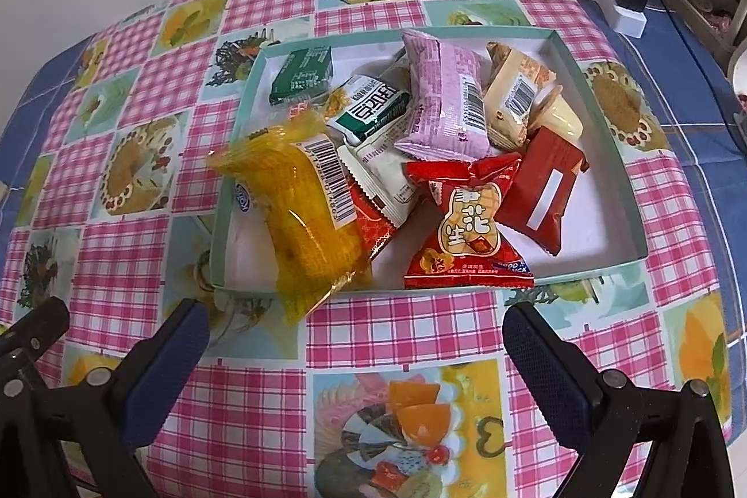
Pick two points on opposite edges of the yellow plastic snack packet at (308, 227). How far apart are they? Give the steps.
Physical size ≈ 9.2 cm
Opposite edges: (259, 131), (340, 289)
Size in the image = √((340 − 259)² + (289 − 131)²) = 178 px
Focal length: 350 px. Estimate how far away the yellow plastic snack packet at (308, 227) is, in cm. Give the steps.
Depth = focal length × physical size ÷ size in the image = 350 × 9.2 ÷ 178 = 18.1 cm
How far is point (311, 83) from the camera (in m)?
0.26
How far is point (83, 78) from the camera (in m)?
0.44
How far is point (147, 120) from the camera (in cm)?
34.4
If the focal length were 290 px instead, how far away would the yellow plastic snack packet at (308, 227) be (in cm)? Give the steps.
Depth = focal length × physical size ÷ size in the image = 290 × 9.2 ÷ 178 = 15.0 cm
